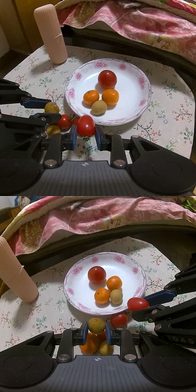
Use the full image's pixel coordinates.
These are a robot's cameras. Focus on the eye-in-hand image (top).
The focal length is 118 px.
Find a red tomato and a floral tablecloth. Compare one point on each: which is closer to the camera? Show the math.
Red tomato: at (85, 126), depth: about 13.5 cm
Floral tablecloth: at (167, 111), depth: about 21.1 cm
Depths: 13.5 < 21.1
Answer: red tomato
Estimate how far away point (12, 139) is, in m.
0.088
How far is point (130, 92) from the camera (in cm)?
24.7
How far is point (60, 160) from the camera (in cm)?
6.2
